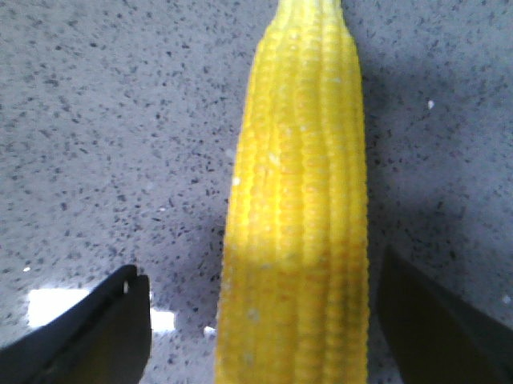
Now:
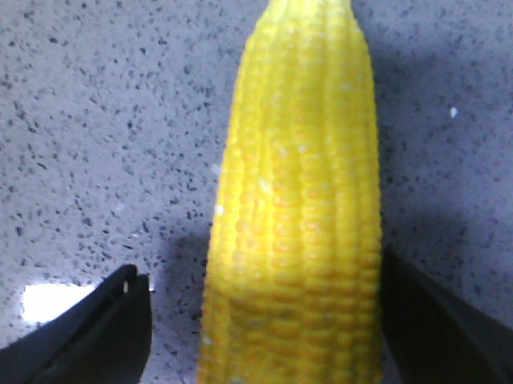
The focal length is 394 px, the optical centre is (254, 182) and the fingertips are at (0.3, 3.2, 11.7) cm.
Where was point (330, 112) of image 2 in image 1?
[325, 99]
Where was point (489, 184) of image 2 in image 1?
[461, 165]
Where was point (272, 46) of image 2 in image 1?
[278, 48]
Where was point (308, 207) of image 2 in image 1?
[308, 174]
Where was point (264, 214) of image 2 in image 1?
[272, 181]
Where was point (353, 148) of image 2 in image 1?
[343, 128]
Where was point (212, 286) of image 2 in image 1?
[231, 242]
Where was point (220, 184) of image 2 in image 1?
[236, 160]
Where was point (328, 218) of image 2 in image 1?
[323, 182]
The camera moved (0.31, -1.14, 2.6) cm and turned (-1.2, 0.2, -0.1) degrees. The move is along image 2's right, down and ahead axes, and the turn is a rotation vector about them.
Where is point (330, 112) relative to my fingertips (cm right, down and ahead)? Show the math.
Match in image 1: (325, 99)
Lens distortion: small
With the camera's turn undone = (325, 99) rotated by (1.2, -0.2, 0.1) degrees = (324, 91)
Shift in y = 91 − 112 = -21 px
Pixels from centre = 91 − 182 = -91 px
Depth = (focal length × move down − pixels from centre × move ahead) / shift = (394 × (-1.14) − (-91) × 2.6) / (-21) = (-449.16 − (-236.6)) / (-21) = -212.56 / (-21) = 10.1 cm
Right of the camera = (x − centre x) × depth / focal length = (330 − 254) × 10.1 / 394 = 1.9 cm
Down from the camera = (y − centre y) × depth / focal length = (112 − 182) × 10.1 / 394 = -1.8 cm
Offset = (right, down, depth) − fingertips = (1.9, -1.8, 10.1) − (0.3, 3.2, 11.7) = (1.6, -5.0, -1.6) cm
Between the fingers? no
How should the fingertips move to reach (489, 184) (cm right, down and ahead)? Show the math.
Match in image 1: (461, 165)
Lens distortion: small
With the camera's turn undone = (461, 165) rotated by (1.2, -0.2, 0.1) degrees = (460, 157)
Shift in x = 460 − 489 = -29 px
Pixels from centre = 460 − 254 = 206 px
Depth = (focal length × move right − pixels from centre × move ahead) / shift = (394 × 0.31 − 206 × 2.6) / (-29) = (122.14 − 535.6) / (-29) = -413.46 / (-29) = 14.3 cm
Right of the camera = (x − centre x) × depth / focal length = (489 − 254) × 14.3 / 394 = 8.5 cm
Down from the camera = (y − centre y) × depth / focal length = (184 − 182) × 14.3 / 394 = 0.1 cm
Offset = (right, down, depth) − fingertips = (8.5, 0.1, 14.3) − (0.3, 3.2, 11.7) = (8.2, -3.1, 2.6) cm
Between the fingers? no
